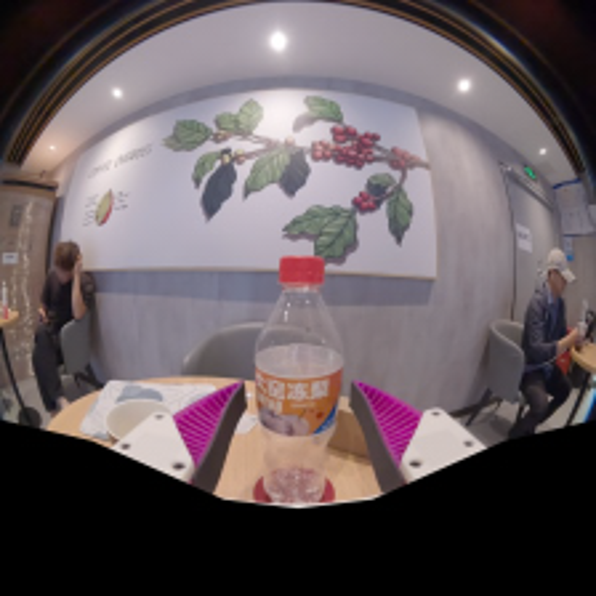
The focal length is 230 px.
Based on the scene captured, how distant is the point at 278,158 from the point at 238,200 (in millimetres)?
321

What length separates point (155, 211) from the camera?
1121mm

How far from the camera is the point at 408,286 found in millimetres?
1202

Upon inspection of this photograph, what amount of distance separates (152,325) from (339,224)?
1236mm

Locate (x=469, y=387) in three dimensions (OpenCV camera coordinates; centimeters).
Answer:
(131.0, 68.9, 130.5)

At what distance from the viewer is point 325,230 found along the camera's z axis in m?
1.14

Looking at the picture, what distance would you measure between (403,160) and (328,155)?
45.6 centimetres

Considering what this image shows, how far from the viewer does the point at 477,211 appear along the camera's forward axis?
116.5 cm

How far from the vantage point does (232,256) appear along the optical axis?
115.2 centimetres

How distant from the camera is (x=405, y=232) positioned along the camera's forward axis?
1.15 metres

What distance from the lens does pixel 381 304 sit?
3.967 feet

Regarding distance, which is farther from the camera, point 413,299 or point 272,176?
point 413,299

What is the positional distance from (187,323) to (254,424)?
1.06 metres

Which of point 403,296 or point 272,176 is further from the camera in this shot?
point 403,296

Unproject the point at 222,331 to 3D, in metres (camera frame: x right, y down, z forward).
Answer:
(-0.348, 0.157, 1.021)

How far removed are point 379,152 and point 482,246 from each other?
0.94 metres

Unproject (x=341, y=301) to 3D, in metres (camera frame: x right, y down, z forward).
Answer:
(0.228, 0.026, 1.201)

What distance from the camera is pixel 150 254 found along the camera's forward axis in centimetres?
114.8

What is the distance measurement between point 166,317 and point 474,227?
6.782 ft

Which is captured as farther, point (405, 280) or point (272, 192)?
point (405, 280)

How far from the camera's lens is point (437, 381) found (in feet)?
4.21
